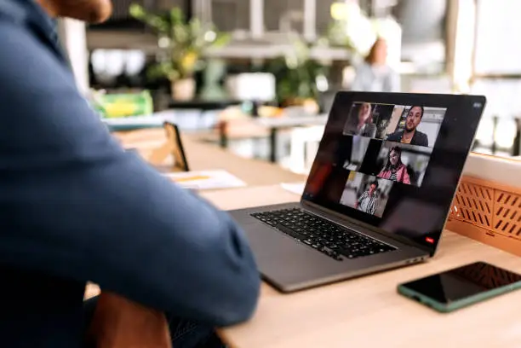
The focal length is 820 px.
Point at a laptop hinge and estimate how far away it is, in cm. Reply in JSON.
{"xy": [357, 223], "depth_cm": 128.3}
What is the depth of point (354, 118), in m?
1.370
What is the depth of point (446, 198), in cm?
116.3
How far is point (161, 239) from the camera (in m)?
0.899
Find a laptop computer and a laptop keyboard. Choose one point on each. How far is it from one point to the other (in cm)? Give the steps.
Laptop computer: pixel (369, 191), depth ≈ 128.2 cm
Laptop keyboard: pixel (323, 234), depth ≈ 124.5 cm
Offset across the image ≈ 9.8 cm
Depth offset = 128.2 - 124.5 = 3.7 cm
Total distance = √(offset across the image² + depth offset²) = √(9.8² + 3.7²) = 10.5 cm
